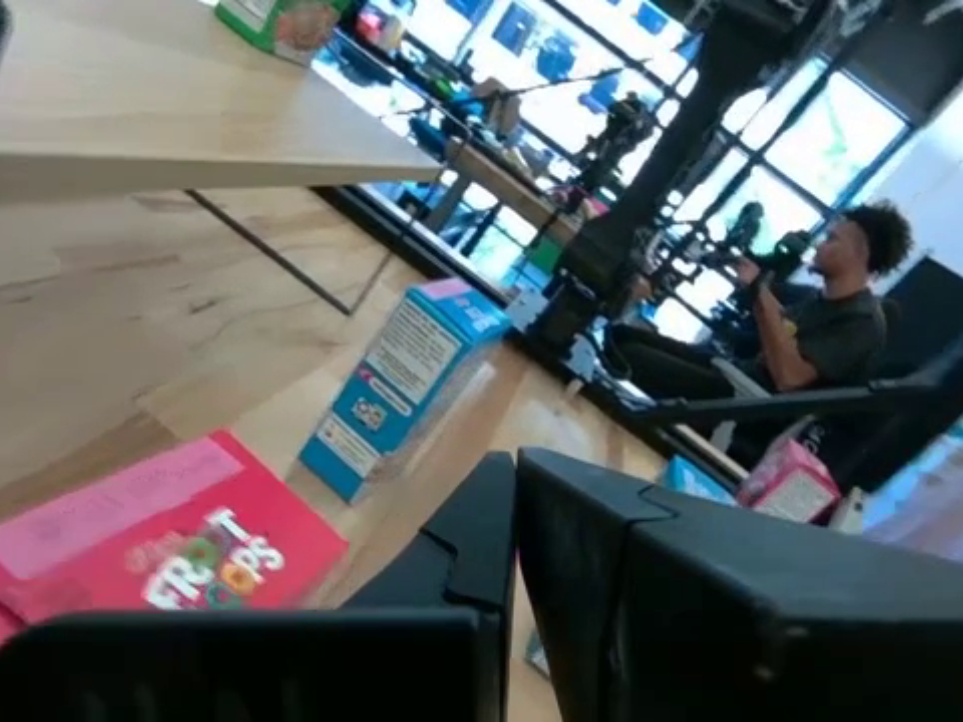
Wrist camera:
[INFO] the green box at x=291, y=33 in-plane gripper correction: Left 11.9 centimetres and up 11.9 centimetres
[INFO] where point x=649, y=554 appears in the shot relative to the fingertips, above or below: Below
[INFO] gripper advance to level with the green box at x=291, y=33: 39.0 centimetres
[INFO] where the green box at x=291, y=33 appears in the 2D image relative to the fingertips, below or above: Above
